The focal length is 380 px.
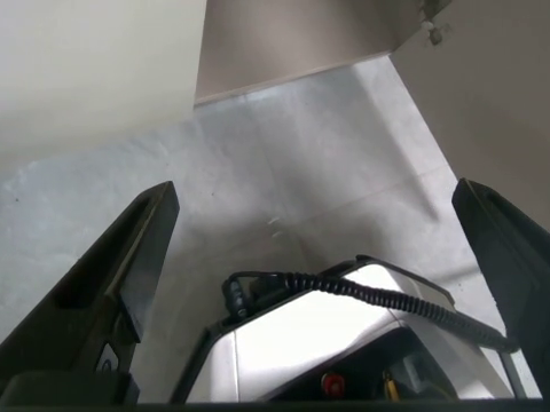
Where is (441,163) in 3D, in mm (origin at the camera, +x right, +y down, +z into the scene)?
(351, -91, 772)

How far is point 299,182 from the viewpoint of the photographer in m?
0.691

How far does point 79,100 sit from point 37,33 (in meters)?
0.111

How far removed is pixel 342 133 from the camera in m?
0.718

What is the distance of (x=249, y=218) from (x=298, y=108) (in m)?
0.226

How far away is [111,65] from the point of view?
1.098 feet

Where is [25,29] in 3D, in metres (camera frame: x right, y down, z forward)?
(-0.166, -0.118, 0.253)

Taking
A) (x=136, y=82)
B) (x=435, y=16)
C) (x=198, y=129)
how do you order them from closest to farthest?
1. (x=136, y=82)
2. (x=435, y=16)
3. (x=198, y=129)

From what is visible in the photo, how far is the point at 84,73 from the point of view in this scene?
329 mm

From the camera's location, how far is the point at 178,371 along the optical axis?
2.028 feet

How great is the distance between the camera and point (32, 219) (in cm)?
57.6

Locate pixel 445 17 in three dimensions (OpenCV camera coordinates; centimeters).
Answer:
(23.9, -26.5, 51.3)

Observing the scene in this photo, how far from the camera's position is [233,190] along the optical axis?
0.658 m

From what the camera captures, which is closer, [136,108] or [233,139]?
[136,108]

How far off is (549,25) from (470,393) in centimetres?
46.2

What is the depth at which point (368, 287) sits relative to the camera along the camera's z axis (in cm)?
45.4

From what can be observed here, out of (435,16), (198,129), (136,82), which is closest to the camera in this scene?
(136,82)

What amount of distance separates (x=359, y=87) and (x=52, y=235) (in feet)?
1.965

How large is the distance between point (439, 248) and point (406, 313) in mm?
342

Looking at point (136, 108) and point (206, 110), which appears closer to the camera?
point (136, 108)

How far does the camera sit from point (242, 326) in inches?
16.97

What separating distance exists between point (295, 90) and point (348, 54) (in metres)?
0.135

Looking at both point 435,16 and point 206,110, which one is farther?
point 206,110
